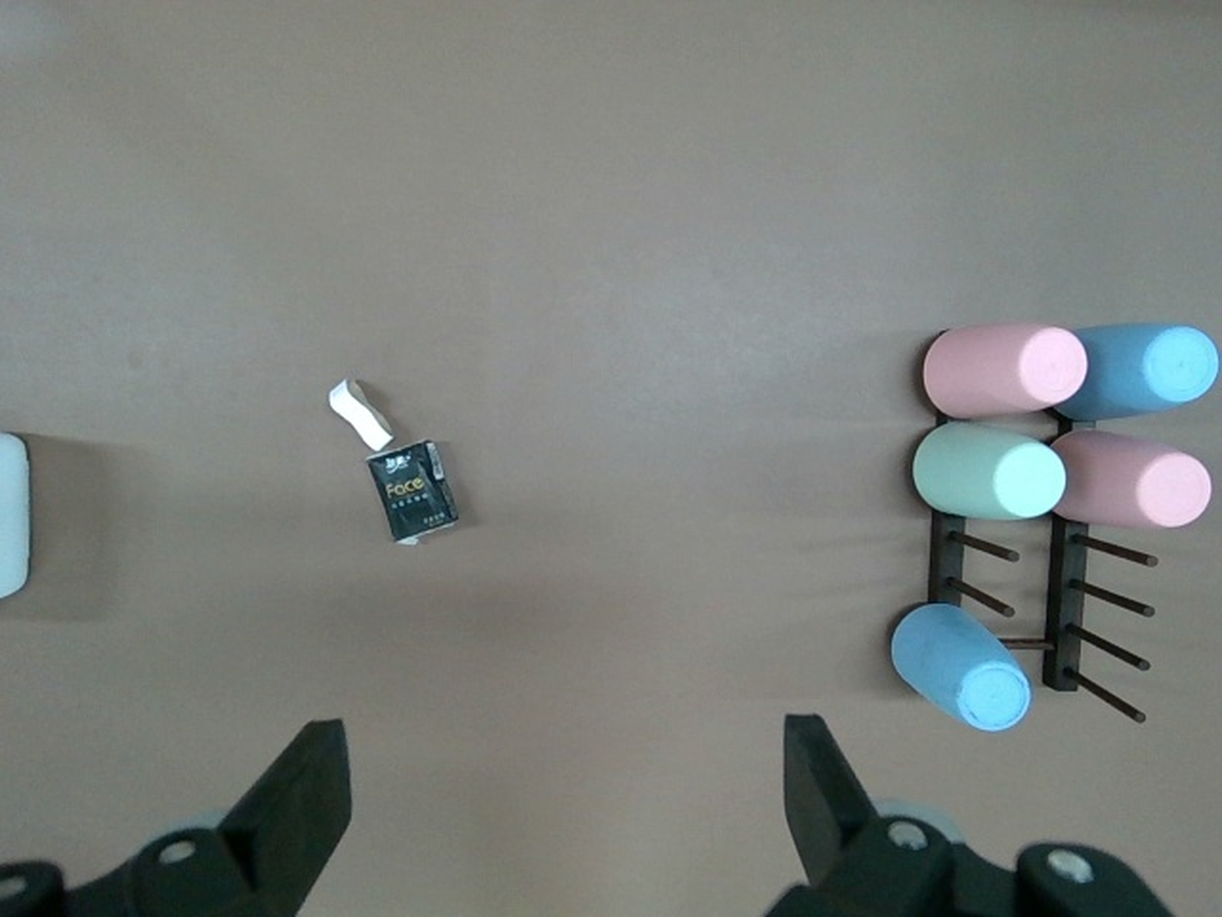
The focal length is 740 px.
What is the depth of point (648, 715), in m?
0.650
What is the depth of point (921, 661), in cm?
58.0
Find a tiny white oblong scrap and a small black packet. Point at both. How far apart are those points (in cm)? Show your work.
Tiny white oblong scrap: at (350, 402), depth ≈ 61.0 cm
Small black packet: at (409, 476), depth ≈ 60.9 cm
Offset in the image plane ≈ 7.9 cm
Depth offset = 61.0 - 60.9 = 0.1 cm
Distance = √(offset in the image plane² + depth offset²) = √(7.9² + 0.1²) = 7.9 cm
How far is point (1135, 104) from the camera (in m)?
0.609
